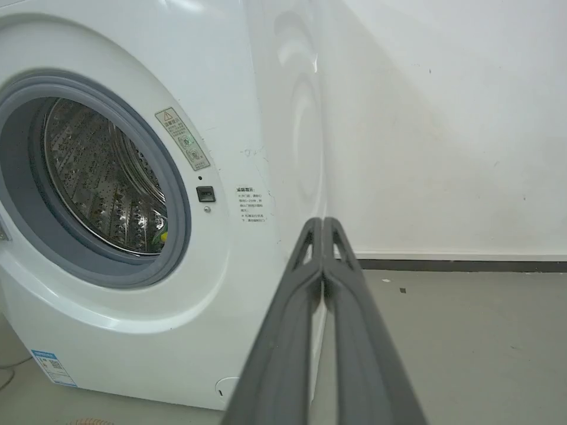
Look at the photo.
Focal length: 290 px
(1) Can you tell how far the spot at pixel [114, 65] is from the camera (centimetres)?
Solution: ~35.4 centimetres
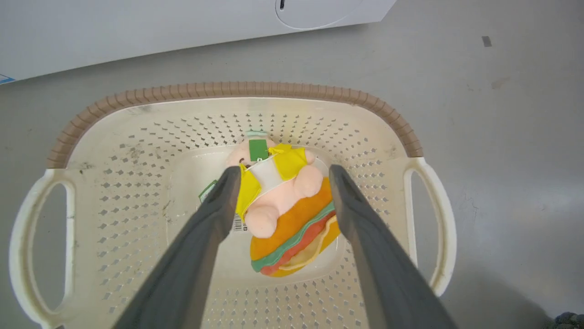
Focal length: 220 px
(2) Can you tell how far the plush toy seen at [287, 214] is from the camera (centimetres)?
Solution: ~23.8 centimetres
